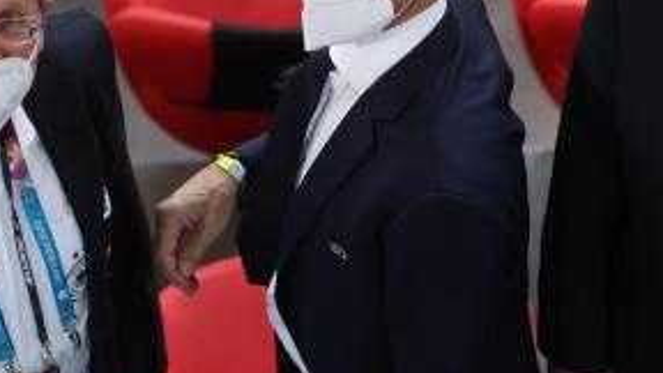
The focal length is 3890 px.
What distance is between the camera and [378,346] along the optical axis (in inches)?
184

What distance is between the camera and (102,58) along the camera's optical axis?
16.9 feet

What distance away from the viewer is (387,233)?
4414 millimetres

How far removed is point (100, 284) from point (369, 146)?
709 mm

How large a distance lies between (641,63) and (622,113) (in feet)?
0.27

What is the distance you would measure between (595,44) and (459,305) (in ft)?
2.19

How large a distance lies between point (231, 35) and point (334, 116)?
114 inches

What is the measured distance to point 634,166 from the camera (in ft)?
16.2

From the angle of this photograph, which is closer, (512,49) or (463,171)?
(463,171)

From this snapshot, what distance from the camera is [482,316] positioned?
4432 mm

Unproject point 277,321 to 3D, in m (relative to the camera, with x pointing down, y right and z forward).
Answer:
(0.17, -0.07, 4.86)

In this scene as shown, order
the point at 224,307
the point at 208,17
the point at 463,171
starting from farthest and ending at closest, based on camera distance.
the point at 208,17 → the point at 224,307 → the point at 463,171

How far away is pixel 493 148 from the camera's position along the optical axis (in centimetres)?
446

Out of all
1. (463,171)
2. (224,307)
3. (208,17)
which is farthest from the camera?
(208,17)

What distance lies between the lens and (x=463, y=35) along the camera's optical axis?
15.5ft

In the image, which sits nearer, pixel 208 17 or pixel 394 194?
pixel 394 194

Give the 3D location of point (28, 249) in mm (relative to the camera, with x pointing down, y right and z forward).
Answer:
(79, -380, 4887)

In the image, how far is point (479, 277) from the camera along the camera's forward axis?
4.40 metres

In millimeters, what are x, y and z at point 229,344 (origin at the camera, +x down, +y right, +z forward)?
(255, -165, 6279)

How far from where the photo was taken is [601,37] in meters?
4.93

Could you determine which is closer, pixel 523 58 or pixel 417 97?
pixel 417 97

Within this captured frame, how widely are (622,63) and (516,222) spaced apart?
49 cm

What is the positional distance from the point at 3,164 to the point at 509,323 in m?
0.66
